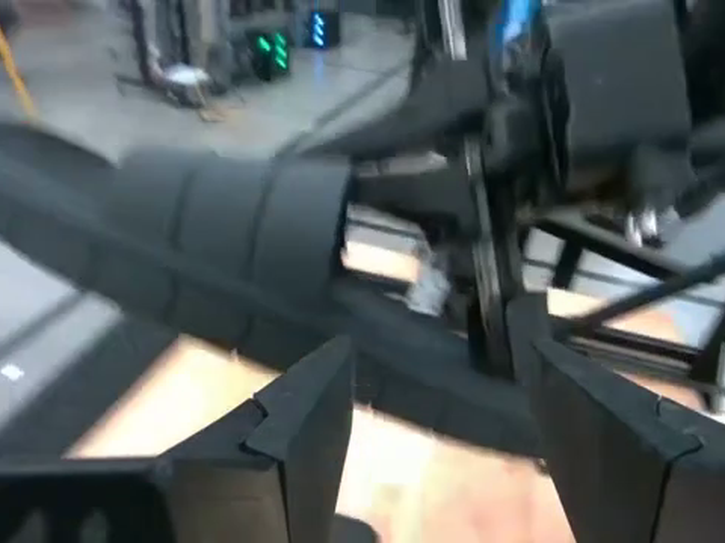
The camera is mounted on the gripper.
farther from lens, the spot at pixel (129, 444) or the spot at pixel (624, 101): spot at pixel (129, 444)
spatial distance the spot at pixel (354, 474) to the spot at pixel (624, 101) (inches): 19.4
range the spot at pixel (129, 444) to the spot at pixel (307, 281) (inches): 19.9
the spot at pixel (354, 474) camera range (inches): 21.2
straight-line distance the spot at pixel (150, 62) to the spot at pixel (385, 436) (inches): 170.9
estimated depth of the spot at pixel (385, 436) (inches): 23.0
